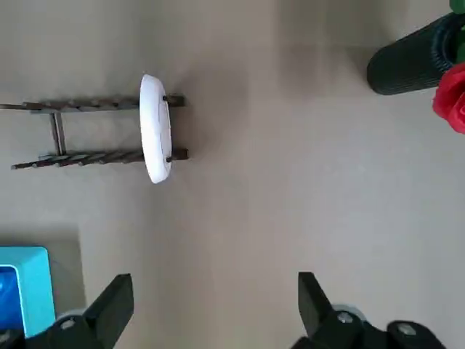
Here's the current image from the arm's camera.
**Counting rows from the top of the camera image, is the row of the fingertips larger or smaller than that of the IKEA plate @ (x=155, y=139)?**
Larger.

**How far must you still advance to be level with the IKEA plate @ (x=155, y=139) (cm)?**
27 centimetres.

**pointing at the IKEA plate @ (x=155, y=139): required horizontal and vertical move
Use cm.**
11 centimetres to the left / 8 centimetres up.

